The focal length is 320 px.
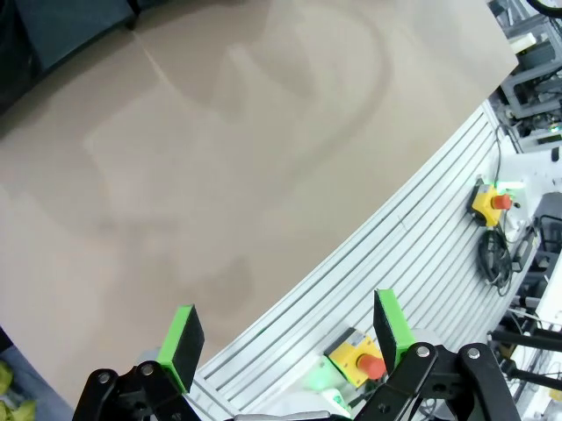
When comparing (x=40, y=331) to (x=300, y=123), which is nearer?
(x=40, y=331)

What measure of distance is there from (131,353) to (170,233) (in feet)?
0.466

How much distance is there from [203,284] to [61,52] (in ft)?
0.943

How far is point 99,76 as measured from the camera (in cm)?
29.7

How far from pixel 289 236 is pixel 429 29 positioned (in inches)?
19.30

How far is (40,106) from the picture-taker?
270 mm

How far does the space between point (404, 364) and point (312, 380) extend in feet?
1.678

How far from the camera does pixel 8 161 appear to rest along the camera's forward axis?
255 millimetres

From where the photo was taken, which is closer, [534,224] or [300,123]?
[300,123]

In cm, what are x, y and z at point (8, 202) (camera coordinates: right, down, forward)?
(-29.9, -1.5, 25.6)

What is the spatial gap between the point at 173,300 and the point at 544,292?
102.4cm

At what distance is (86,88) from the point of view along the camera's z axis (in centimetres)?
29.1

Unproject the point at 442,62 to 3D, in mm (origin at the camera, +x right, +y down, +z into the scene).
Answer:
(301, -288, 501)

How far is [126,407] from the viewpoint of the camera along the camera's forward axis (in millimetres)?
83

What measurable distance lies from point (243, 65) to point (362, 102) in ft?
0.571

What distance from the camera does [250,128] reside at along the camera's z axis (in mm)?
362

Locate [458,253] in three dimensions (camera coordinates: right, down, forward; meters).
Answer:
(0.425, 0.092, 0.685)

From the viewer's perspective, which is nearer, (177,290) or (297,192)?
(177,290)

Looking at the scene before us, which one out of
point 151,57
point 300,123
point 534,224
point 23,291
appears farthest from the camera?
point 534,224

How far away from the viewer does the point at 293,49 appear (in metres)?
0.387

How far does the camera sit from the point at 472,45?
1.821ft

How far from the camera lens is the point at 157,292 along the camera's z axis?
317 millimetres

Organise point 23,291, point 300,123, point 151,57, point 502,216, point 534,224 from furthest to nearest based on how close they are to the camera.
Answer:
point 534,224
point 502,216
point 300,123
point 151,57
point 23,291
